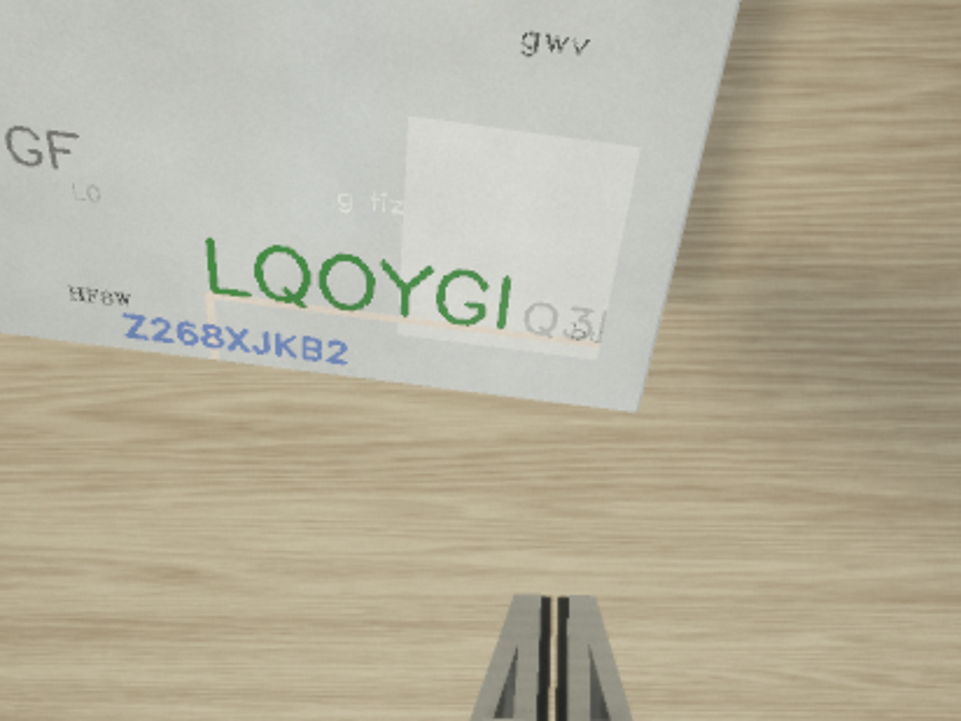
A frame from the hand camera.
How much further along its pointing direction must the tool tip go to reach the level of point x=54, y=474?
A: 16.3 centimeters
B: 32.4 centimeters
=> A
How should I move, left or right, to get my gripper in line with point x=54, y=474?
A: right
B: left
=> B
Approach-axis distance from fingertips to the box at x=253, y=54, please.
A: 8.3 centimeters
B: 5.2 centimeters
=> A
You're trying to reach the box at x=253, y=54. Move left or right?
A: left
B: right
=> A
